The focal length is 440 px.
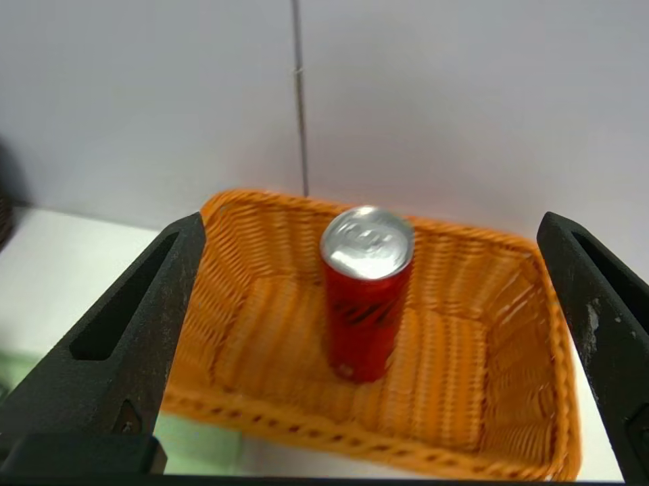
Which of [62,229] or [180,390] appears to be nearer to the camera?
[180,390]

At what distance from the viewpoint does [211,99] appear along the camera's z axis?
1.139ft

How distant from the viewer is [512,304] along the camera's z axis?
35.7 cm

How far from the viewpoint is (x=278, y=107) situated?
338 millimetres

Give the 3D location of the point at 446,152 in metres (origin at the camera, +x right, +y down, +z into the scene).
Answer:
(0.092, -0.068, 0.329)

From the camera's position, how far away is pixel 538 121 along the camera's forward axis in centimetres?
29.5

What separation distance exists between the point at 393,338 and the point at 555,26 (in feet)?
0.719

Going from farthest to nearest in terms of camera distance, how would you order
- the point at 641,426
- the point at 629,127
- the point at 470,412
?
the point at 470,412, the point at 629,127, the point at 641,426

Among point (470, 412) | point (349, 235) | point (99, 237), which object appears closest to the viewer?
point (349, 235)

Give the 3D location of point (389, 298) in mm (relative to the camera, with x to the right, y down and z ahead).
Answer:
(39, 33, 258)

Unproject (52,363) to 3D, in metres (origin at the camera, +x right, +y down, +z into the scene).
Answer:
(-0.046, 0.020, 0.074)

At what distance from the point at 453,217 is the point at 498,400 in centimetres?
15.0

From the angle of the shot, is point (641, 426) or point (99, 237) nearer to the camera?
point (641, 426)

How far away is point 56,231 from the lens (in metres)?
0.483

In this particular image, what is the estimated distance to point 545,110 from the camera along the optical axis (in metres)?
0.289

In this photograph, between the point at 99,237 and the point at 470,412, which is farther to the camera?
the point at 99,237

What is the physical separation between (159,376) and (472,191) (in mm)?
305

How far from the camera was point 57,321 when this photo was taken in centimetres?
40.7

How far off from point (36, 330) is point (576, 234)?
0.446 meters

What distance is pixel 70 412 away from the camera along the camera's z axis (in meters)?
0.066

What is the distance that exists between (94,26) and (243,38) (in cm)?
11.7

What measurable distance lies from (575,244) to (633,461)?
4.5 cm

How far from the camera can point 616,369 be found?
0.081 meters
